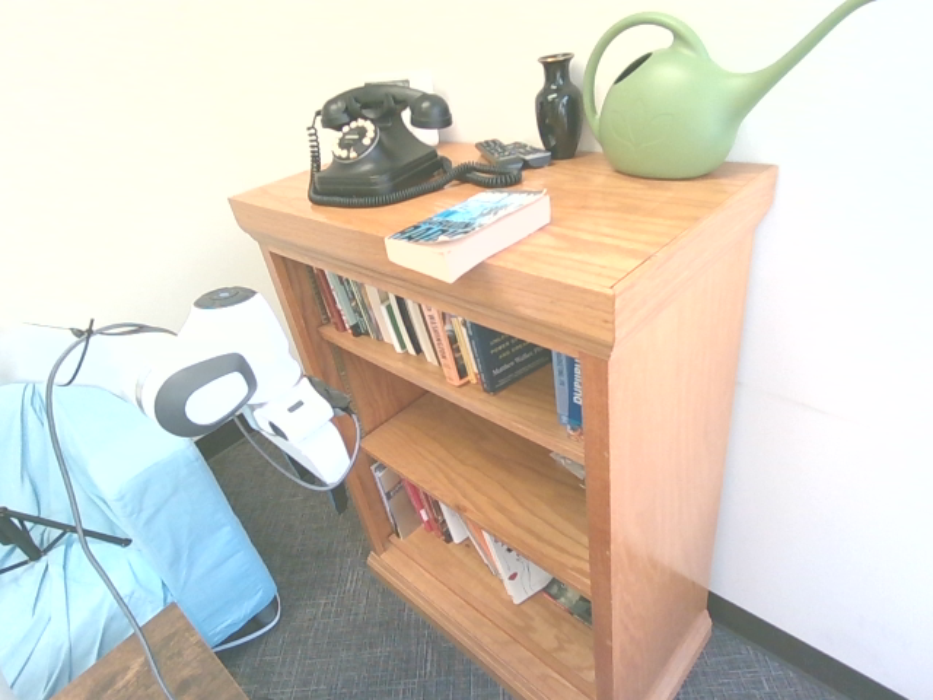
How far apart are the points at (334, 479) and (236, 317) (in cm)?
23.1
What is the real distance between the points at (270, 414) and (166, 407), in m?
0.124
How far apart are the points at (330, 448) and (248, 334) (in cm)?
16.9
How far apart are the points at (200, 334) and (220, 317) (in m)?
0.028
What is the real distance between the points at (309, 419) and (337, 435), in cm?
4.2
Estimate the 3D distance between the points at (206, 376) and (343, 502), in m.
0.290
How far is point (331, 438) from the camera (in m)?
0.710
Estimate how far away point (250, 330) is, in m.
0.651
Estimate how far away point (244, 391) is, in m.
0.646
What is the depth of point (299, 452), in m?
0.744
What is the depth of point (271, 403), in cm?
69.9
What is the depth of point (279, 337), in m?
0.683
